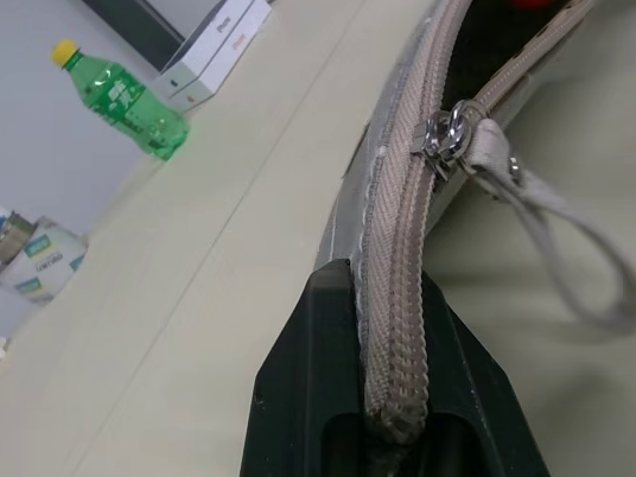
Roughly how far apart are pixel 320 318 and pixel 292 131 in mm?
279

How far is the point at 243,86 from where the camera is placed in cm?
50.3

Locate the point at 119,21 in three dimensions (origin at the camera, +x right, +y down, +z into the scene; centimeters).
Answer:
(-37.8, -41.2, 88.3)

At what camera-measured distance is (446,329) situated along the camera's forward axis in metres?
0.068

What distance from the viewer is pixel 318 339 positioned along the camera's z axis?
0.066 m

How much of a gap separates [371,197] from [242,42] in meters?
0.576

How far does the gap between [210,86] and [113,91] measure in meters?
0.115

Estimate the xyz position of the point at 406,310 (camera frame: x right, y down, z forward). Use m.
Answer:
(0.012, 0.010, 0.066)

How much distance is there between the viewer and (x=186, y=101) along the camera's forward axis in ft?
1.945

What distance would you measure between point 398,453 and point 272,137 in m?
0.316

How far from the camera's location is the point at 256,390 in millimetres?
63

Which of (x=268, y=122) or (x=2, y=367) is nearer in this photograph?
(x=268, y=122)

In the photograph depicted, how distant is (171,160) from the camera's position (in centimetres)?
52.6

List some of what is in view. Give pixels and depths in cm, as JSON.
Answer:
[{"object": "zipper slider", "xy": [449, 139], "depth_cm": 7.4}]

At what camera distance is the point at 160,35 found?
2.960 ft

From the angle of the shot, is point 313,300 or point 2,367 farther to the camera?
point 2,367

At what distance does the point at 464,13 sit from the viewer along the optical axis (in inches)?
3.69

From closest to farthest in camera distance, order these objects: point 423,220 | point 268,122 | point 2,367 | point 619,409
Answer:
point 423,220
point 619,409
point 268,122
point 2,367
